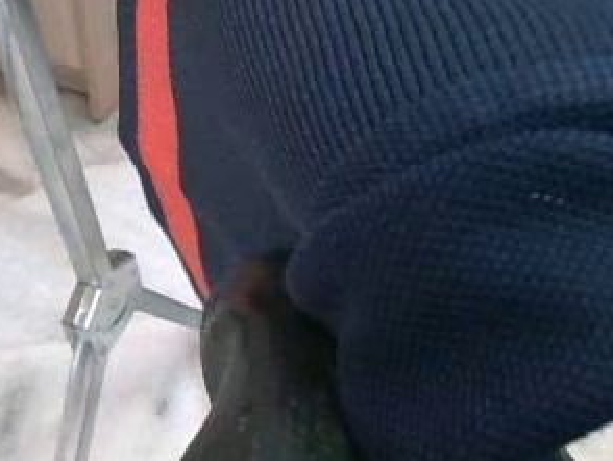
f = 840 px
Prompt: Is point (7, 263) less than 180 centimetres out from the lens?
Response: Yes.

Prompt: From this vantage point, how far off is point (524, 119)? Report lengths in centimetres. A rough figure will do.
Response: Roughly 6 centimetres.

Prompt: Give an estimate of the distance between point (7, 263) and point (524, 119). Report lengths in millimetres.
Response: Roughly 1068 millimetres.

